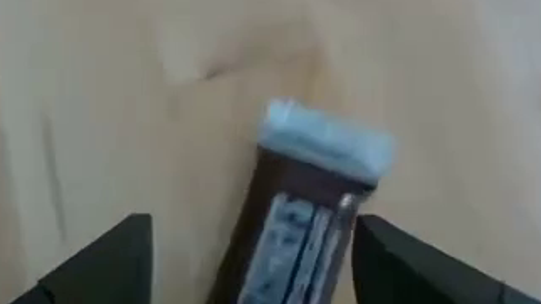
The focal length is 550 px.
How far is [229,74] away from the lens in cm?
14.8

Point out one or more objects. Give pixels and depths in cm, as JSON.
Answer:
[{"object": "dark brown mini bar", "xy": [286, 266], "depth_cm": 12.7}]

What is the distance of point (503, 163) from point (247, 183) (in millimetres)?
66

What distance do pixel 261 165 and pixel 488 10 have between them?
0.259 ft

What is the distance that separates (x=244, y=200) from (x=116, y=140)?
0.037m

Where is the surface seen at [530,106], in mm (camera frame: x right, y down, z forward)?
(68, -12, 151)

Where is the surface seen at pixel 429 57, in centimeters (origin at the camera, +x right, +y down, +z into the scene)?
(4.2, -2.6, 15.3)

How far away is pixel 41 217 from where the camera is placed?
13.3cm

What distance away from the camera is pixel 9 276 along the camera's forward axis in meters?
0.128

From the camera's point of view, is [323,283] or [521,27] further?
[521,27]

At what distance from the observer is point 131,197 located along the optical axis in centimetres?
13.6

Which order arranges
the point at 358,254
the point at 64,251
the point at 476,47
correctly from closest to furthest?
the point at 358,254 < the point at 64,251 < the point at 476,47

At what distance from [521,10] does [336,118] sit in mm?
62

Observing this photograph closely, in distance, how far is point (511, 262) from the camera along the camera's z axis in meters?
0.139

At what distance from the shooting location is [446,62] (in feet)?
0.501

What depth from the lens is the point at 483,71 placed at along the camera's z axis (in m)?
0.153

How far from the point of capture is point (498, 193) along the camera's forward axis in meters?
0.144
